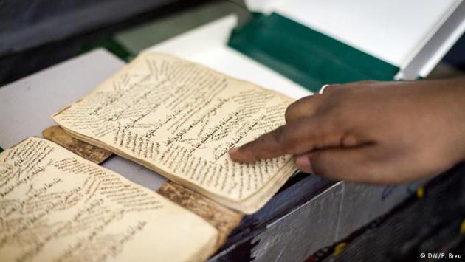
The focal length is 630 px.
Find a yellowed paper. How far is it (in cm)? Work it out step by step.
Location: (186, 126)
Edge pixels: (84, 97), (294, 166)
Span in pixels = sqrt((294 - 84)^2 + (166 - 97)^2) = 221 px
Actual span: about 16.5 cm
Depth = focal length * actual span / span in pixels = 630 * 16.5 / 221 = 47.0 cm
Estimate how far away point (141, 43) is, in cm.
60.6
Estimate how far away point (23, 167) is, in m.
0.439
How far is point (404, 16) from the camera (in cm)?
62.0
